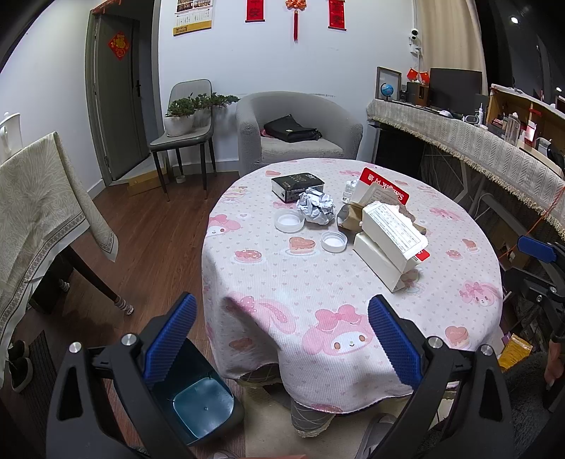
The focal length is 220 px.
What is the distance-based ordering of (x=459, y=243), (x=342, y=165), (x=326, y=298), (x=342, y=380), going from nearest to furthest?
(x=342, y=380) < (x=326, y=298) < (x=459, y=243) < (x=342, y=165)

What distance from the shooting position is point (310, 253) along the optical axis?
240 mm

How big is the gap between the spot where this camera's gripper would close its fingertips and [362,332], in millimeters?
90

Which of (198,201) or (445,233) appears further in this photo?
(198,201)

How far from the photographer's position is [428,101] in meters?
1.23

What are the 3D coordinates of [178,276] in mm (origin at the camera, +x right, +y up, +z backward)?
(-447, -186, -860)

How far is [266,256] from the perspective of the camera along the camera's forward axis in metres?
0.23

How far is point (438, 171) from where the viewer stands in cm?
129.0

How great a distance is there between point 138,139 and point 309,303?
115.60 inches

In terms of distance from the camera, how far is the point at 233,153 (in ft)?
5.52

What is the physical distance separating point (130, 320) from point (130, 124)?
238.8 cm

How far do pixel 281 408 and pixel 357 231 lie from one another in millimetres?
558

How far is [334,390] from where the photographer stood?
0.14 meters

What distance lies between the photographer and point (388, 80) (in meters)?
1.29

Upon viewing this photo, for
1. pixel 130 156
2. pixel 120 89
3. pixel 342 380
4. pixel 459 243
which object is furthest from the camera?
pixel 130 156

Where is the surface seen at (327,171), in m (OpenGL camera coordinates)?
(0.099, 0.131, -0.436)

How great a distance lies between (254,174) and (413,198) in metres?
0.32

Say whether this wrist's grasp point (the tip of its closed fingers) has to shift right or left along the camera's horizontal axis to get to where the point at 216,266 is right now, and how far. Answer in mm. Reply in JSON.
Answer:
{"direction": "left", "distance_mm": 68}

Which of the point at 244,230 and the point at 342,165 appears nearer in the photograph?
the point at 244,230

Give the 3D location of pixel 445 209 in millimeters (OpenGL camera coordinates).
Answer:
(324, 49, -336)

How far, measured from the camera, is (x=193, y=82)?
124.5 cm

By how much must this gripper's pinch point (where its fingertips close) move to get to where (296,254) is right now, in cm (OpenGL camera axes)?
(1.8, 1.2, -10.8)

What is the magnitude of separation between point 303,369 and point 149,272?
3.140 feet

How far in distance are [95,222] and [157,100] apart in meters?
1.46

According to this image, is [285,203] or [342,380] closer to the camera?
[342,380]

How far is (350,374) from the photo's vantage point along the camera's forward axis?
0.447ft

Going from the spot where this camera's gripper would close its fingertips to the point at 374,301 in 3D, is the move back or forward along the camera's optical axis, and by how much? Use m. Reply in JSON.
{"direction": "back", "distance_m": 0.029}
